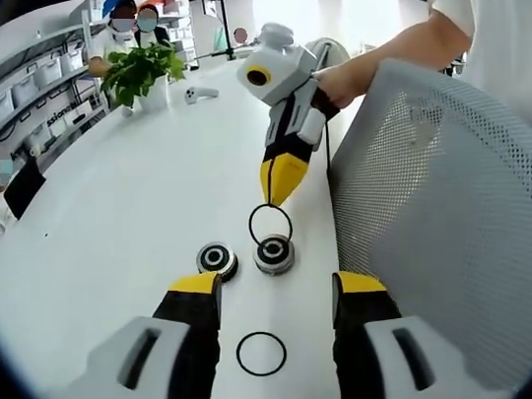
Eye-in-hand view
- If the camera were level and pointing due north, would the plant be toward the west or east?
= west
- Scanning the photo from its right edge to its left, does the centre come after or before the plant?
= before
